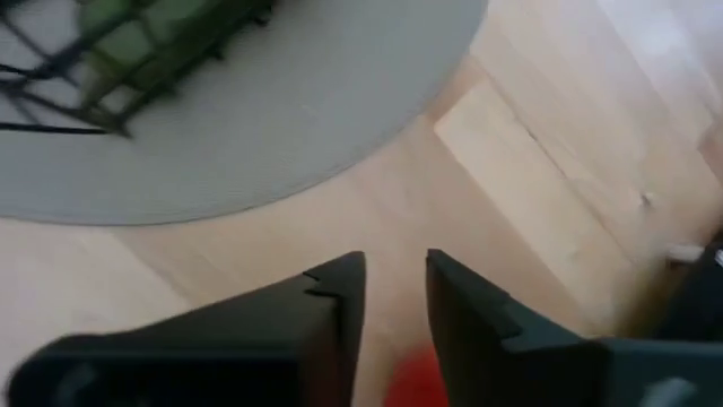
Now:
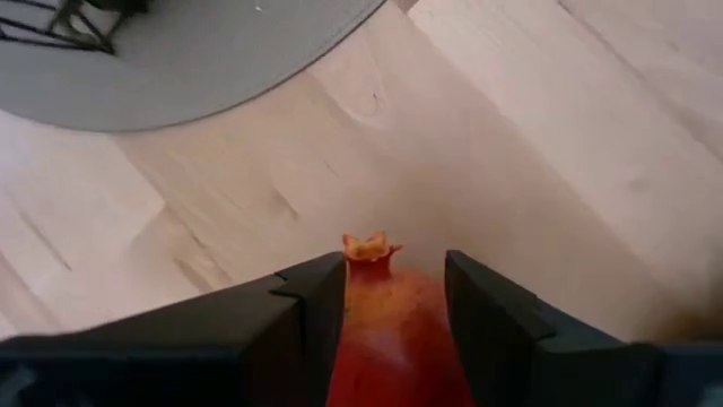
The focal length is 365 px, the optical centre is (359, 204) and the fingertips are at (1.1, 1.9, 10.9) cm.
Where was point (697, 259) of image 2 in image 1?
[608, 303]
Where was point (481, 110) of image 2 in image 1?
[483, 205]
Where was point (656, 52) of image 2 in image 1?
[578, 169]
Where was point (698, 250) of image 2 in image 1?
[609, 298]
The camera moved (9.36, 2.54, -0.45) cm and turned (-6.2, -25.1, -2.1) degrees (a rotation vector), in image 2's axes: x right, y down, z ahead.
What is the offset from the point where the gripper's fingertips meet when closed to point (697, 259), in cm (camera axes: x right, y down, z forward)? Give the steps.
In image 1: (608, 303)
Lens distortion: small
Without the rotation = (608, 303) rotated by (6.2, 25.1, 2.1) degrees = (949, 325)
Shift in x = 949 - 697 = 252 px
Pixels from centre = 949 - 359 = 590 px
Depth = (focal length * move right - pixels from centre * move ahead) / shift = (365 * 9.36 - 590 * (-0.45)) / 252 = (3416.4 - (-265.5)) / 252 = 3681.9 / 252 = 14.6 cm
Right of the camera: about 13.7 cm
Down from the camera: about 2.2 cm
Offset = (right, down, depth) - fingertips = (13.7, 2.2, 14.6) - (1.1, 1.9, 10.9) = (12.6, 0.3, 3.7) cm
Would closing now pinch that exact spot? no
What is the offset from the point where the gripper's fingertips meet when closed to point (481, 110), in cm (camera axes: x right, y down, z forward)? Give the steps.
In image 1: (483, 205)
Lens distortion: small
Without the rotation = (483, 205) rotated by (6.2, 25.1, 2.1) degrees = (712, 168)
Shift in x = 712 - 481 = 231 px
Pixels from centre = 712 - 359 = 353 px
Depth = (focal length * move right - pixels from centre * move ahead) / shift = (365 * 9.36 - 353 * (-0.45)) / 231 = (3416.4 - (-158.85)) / 231 = 3575.25 / 231 = 15.5 cm
Right of the camera = (x - centre x) * depth / focal length = (481 - 359) * 15.5 / 365 = 5.2 cm
Down from the camera = (y - centre y) * depth / focal length = (110 - 204) * 15.5 / 365 = -4.0 cm
Offset = (right, down, depth) - fingertips = (5.2, -4.0, 15.5) - (1.1, 1.9, 10.9) = (4.1, -5.9, 4.6) cm
Would closing now pinch that exact spot? no
